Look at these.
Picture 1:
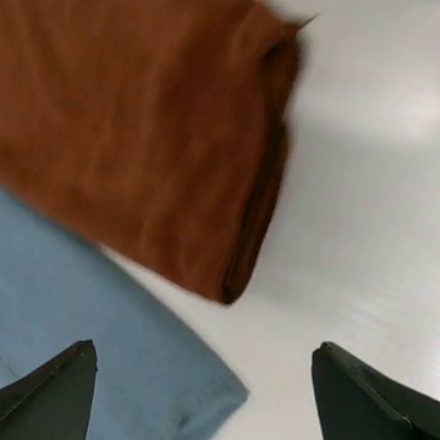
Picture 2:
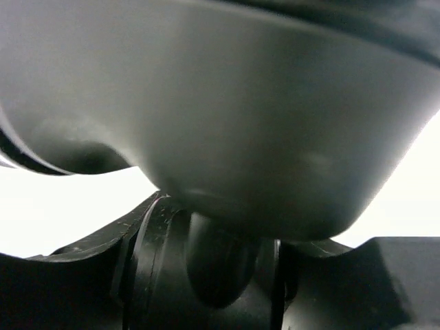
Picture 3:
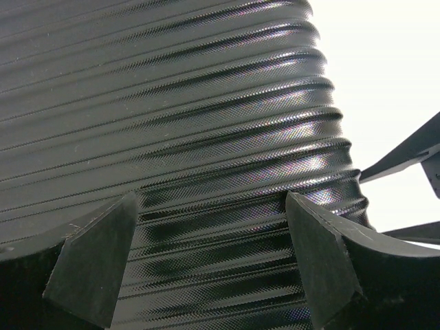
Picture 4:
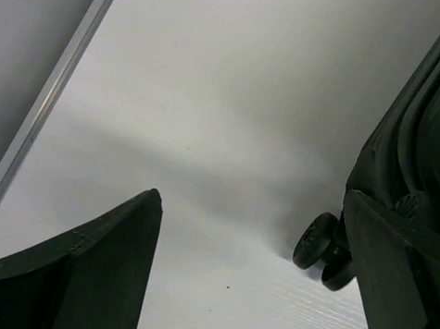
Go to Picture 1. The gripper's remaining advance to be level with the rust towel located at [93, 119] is 181mm.
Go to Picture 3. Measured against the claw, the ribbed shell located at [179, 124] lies left.
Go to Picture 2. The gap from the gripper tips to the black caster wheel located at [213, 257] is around 83mm.
